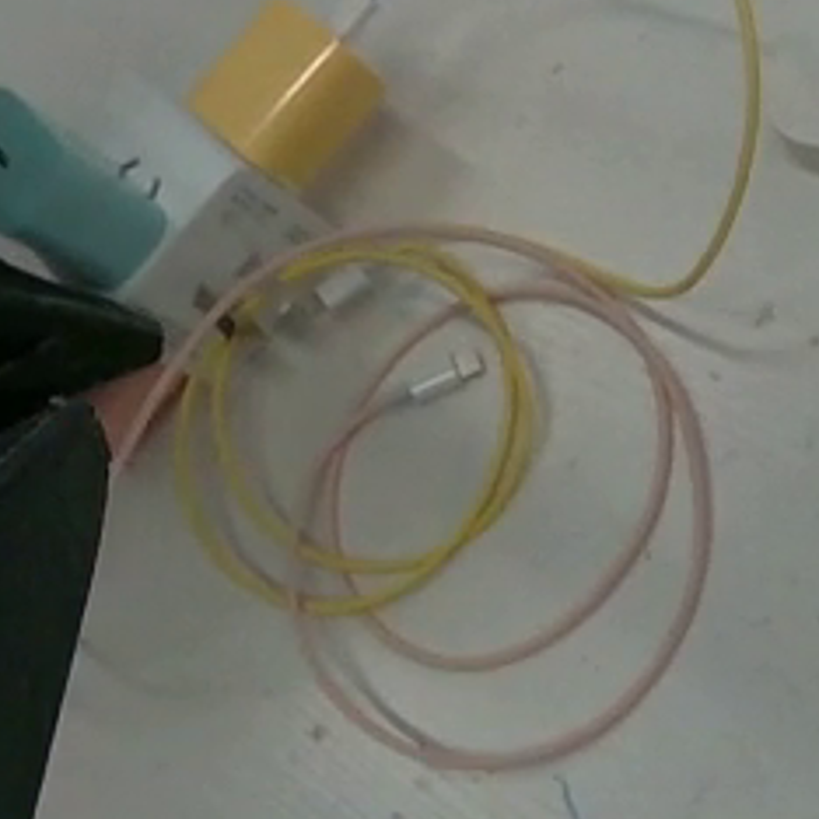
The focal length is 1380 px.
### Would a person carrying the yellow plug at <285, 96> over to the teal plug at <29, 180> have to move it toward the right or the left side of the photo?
left

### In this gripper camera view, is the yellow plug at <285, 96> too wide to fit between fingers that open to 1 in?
yes

